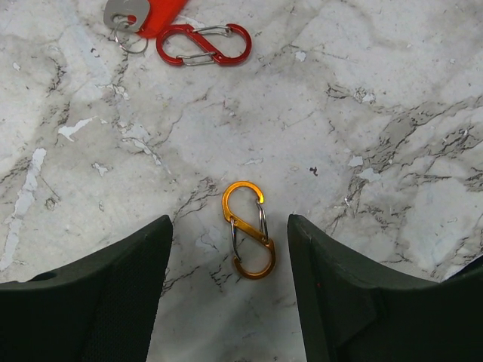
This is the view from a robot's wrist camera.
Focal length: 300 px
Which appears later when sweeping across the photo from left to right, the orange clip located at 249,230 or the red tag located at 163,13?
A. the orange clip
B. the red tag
A
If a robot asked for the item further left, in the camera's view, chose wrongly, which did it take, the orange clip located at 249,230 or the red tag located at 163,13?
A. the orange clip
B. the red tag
A
